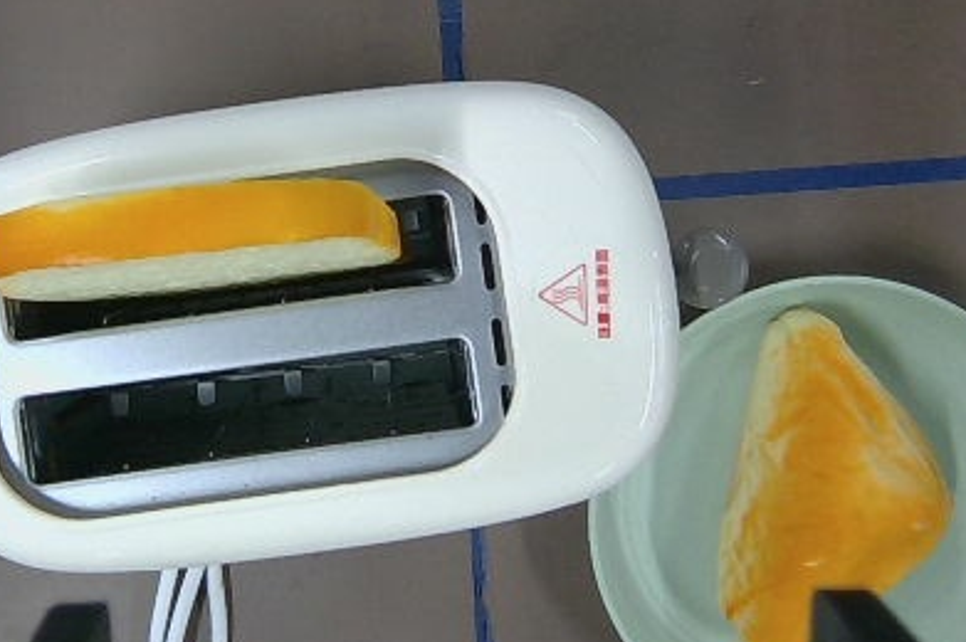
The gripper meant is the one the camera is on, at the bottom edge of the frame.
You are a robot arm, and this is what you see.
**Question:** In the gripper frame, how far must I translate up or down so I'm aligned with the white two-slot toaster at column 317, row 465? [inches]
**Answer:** down 1.3

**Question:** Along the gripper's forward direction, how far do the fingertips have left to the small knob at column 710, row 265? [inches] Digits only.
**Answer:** 7.4

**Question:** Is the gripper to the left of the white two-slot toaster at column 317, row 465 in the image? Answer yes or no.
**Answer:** no

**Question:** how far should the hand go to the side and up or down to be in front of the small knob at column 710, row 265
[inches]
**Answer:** right 3.5, up 0.8

